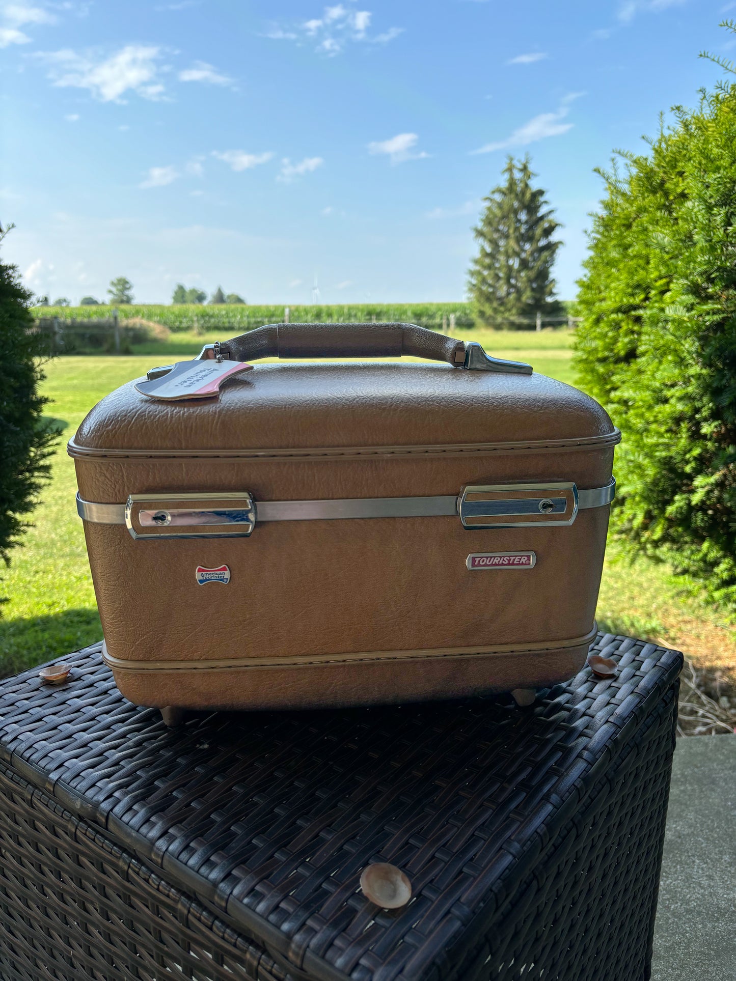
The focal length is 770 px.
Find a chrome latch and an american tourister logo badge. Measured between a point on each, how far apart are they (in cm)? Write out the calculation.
Chrome latch: pixel (190, 515), depth ≈ 46.2 cm
American tourister logo badge: pixel (501, 560), depth ≈ 49.5 cm
Offset across the image ≈ 19.4 cm
Depth offset = 49.5 − 46.2 = 3.3 cm
Distance = √(offset across the image² + depth offset²) = √(19.4² + 3.3²) = 19.7 cm
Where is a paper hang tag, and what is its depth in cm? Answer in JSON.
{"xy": [192, 380], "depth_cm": 50.3}
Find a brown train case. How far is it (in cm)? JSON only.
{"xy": [348, 524], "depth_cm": 48.0}
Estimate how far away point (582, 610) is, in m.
0.52
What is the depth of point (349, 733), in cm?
54.0
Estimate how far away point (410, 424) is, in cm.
47.0
